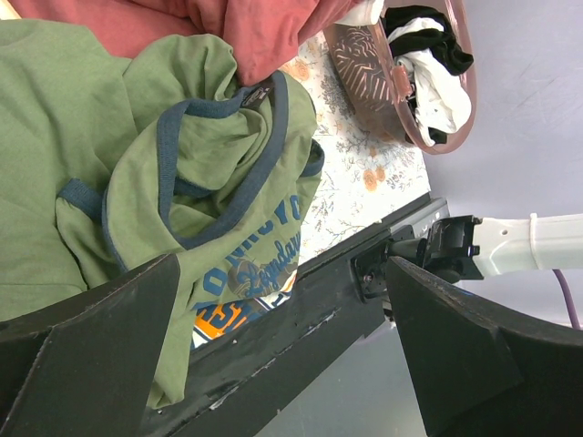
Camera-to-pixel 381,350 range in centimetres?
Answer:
54.2 centimetres
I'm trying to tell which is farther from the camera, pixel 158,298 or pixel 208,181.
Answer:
pixel 208,181
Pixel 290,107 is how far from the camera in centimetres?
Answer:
36.6 centimetres
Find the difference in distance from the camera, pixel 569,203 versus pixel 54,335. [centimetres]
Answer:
56.4 centimetres
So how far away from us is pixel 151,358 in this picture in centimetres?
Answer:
12.3 centimetres
